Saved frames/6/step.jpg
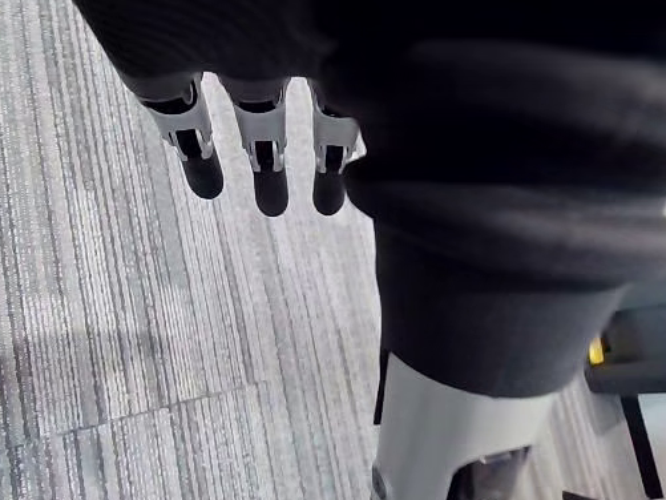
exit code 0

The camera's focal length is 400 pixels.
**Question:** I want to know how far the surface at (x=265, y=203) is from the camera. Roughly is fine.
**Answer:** About 18 cm

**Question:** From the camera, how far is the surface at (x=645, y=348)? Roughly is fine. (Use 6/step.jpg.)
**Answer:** About 98 cm

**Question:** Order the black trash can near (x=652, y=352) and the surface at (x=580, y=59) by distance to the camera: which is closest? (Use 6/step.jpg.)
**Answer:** The surface at (x=580, y=59)

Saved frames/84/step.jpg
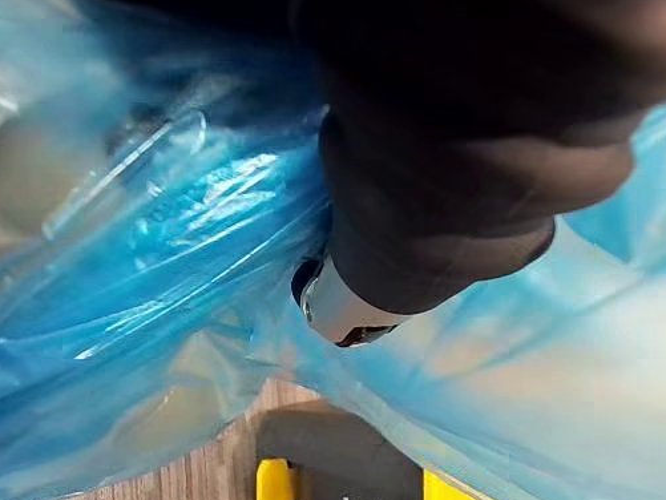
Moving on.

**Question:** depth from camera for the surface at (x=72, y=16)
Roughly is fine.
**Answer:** About 9 cm

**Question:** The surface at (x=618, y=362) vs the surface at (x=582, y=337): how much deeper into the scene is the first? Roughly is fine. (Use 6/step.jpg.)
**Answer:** About 96 cm

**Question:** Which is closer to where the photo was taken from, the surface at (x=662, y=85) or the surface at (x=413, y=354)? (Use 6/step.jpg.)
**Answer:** The surface at (x=662, y=85)

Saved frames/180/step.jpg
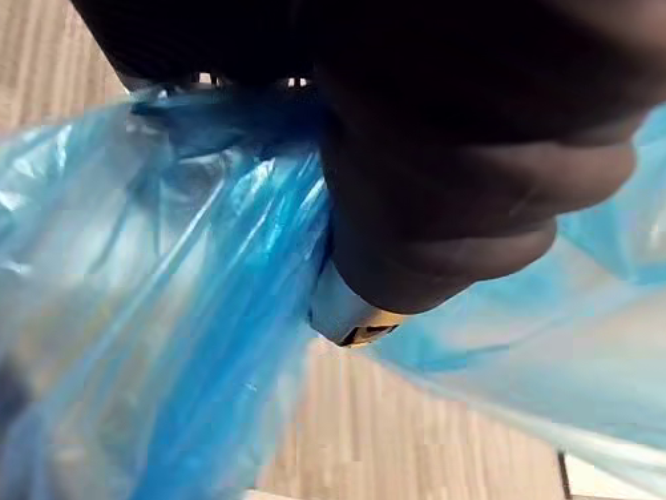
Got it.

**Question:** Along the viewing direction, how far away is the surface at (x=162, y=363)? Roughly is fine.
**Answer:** About 13 cm

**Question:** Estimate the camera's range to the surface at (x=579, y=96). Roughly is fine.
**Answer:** About 4 cm

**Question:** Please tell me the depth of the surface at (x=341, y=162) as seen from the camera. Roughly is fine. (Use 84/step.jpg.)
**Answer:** About 8 cm

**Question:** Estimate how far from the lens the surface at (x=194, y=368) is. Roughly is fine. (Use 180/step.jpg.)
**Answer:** About 12 cm

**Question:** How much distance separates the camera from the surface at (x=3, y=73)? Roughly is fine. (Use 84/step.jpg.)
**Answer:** About 9 cm

